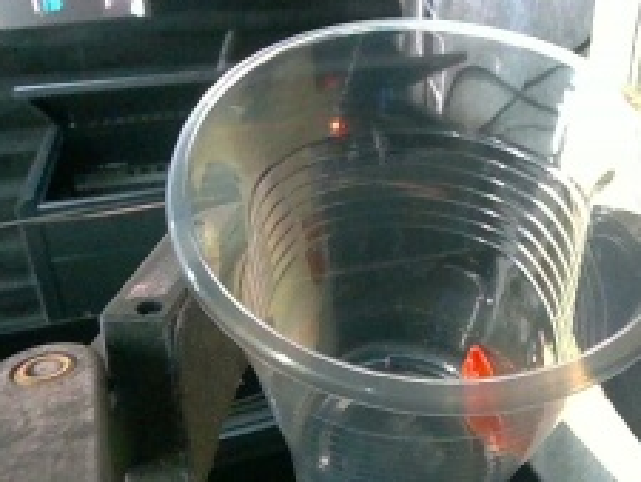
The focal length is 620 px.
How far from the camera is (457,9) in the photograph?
1.708 meters

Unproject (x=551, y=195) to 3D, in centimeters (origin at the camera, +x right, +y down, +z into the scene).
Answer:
(4.2, -0.8, 11.0)

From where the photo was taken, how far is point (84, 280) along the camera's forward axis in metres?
1.342

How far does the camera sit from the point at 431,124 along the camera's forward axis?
118 millimetres

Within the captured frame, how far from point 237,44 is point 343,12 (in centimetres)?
62.4

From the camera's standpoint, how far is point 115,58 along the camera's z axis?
6.088 ft

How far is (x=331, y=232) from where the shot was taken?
0.456ft

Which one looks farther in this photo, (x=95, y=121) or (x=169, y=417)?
(x=95, y=121)

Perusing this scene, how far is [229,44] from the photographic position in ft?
4.754

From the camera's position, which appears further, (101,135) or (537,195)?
(101,135)

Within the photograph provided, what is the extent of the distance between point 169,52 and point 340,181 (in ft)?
6.235

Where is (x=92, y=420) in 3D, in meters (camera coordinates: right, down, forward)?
(-0.023, 0.018, 0.064)

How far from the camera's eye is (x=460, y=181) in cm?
12.7

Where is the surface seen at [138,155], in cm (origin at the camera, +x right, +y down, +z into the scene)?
(-55.2, -26.2, 192.2)

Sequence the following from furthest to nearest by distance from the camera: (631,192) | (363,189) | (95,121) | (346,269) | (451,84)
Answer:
(95,121)
(346,269)
(363,189)
(451,84)
(631,192)

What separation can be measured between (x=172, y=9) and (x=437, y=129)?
1.899 m

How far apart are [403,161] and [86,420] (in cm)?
8.2

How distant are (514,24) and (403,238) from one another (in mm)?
1489

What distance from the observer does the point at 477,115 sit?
0.369ft

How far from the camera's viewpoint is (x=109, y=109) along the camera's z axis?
1.845 metres

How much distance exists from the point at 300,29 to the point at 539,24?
32.65 inches

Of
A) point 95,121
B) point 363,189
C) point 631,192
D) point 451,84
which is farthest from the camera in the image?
point 95,121
